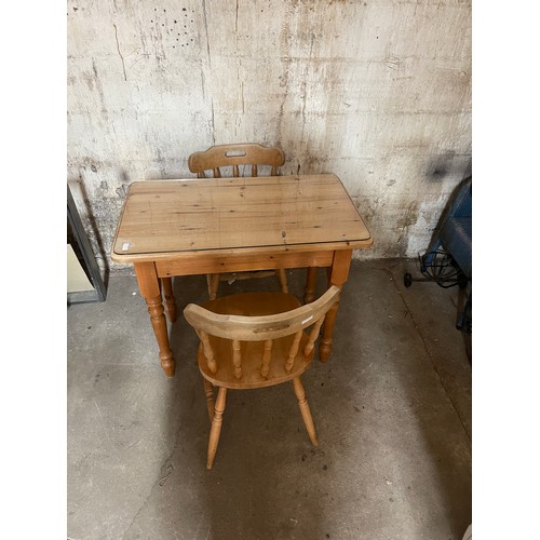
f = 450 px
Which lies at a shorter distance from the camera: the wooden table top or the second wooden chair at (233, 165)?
the wooden table top
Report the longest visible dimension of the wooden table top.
approx. 2.8 feet
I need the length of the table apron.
approx. 2.0 feet
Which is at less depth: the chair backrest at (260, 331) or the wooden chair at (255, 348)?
the chair backrest
